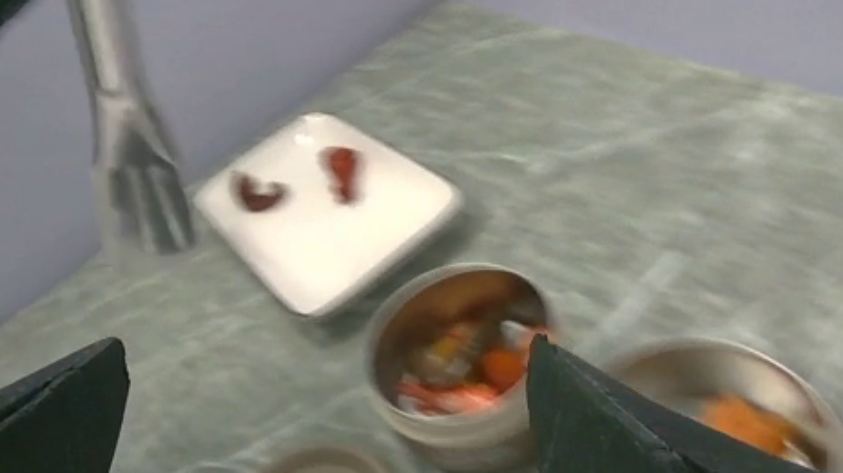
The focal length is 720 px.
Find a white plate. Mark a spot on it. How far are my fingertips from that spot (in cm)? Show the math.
Where the fingertips would meet: pixel (321, 356), depth ~ 14.9 cm
White plate: pixel (316, 249), depth ~ 57.8 cm
Ahead = object depth - fingertip depth = 57.8 - 14.9 = 42.9 cm
Right of the fingertips ~ -1.9 cm
Down from the fingertips ~ -3.3 cm
Straight-line distance = sqrt(ahead**2 + right**2 + down**2) = sqrt(42.9**2 + (-1.9)**2 + (-3.3)**2) = 43.1 cm
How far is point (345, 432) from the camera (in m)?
0.453
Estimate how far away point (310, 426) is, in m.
0.467
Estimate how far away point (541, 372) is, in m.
0.136
